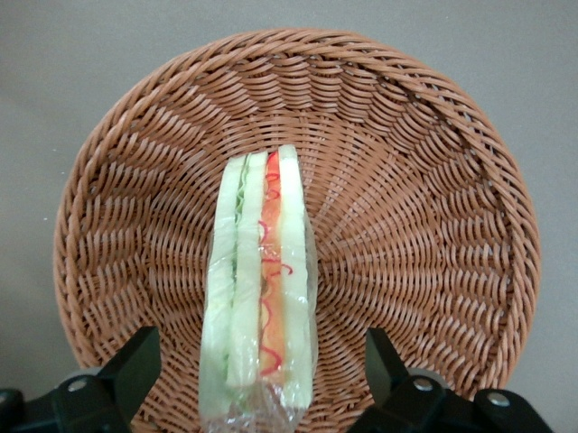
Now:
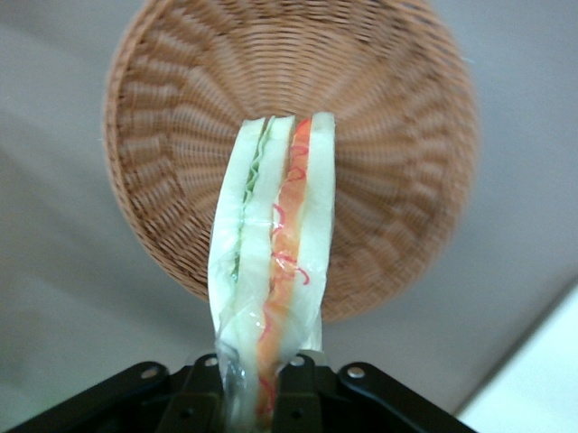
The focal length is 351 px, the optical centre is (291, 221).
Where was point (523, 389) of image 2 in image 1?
out of view
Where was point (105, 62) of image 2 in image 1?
[71, 127]
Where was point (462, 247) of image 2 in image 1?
hidden
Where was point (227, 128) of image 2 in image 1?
hidden
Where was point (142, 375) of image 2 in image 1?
on the gripper
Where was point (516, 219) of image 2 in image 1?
[548, 359]
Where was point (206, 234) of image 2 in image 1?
[176, 356]
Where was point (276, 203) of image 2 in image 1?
moved
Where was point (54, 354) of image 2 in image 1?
out of view
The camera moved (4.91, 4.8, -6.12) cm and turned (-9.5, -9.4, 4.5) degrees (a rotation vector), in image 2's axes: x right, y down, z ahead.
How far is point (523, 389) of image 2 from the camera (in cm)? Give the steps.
Same point in image 1: out of view, so can't triangulate
Depth ≈ 35.9 cm
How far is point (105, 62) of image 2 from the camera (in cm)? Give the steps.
Same point in image 1: (71, 127)
Lens distortion: small
With the camera's turn undone = (71, 127) rotated by (9.5, 9.4, -4.5) degrees = (127, 88)
Parallax in y = 88 − 62 = 26 px
Pixels from centre = 88 − 221 = -133 px
Depth = (focal length × move down − pixels from centre × move ahead) / parallax = (351 × 4.8 − (-133) × (-6.12)) / 26 = (1684.8 − 813.96) / 26 = 870.84 / 26 = 33.5 cm
